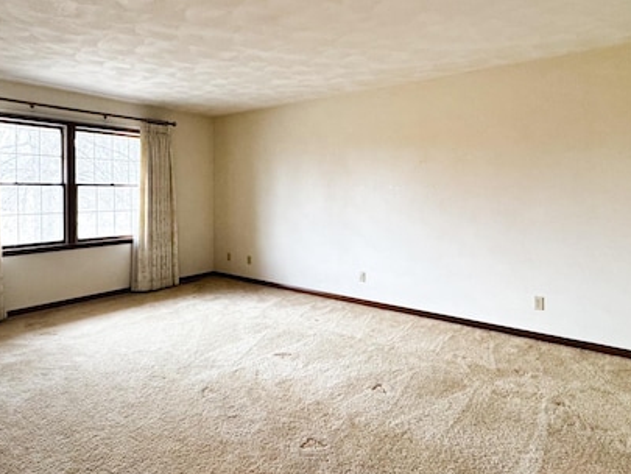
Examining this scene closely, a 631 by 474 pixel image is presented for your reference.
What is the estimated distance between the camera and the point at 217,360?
11.1 feet

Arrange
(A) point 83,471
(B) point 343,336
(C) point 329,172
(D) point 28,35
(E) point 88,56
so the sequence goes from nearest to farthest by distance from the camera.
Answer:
(A) point 83,471 < (D) point 28,35 < (E) point 88,56 < (B) point 343,336 < (C) point 329,172

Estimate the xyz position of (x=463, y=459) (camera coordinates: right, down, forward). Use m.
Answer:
(0.71, 1.11, 2.36)

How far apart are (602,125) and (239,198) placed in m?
4.24

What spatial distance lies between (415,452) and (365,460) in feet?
0.93

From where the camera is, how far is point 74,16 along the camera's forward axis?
256cm

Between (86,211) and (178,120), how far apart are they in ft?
6.21

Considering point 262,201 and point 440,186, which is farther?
point 262,201

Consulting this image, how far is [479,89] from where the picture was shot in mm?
4378

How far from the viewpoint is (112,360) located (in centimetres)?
327

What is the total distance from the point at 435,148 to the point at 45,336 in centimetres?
427

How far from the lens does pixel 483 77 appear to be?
14.2 ft

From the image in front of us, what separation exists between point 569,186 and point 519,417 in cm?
217

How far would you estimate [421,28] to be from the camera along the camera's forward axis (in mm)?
3151

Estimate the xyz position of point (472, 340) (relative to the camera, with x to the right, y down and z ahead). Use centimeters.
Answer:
(137, 91, 417)

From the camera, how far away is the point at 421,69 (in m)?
4.25

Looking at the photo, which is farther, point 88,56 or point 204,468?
point 88,56

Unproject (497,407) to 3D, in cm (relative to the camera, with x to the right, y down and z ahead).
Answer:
(110, 105, 294)

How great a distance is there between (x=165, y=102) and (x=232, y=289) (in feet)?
8.67

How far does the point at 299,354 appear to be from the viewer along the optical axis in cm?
363

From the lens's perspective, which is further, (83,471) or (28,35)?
(28,35)

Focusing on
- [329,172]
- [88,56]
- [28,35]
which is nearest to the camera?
[28,35]

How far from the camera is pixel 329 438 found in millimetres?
2441
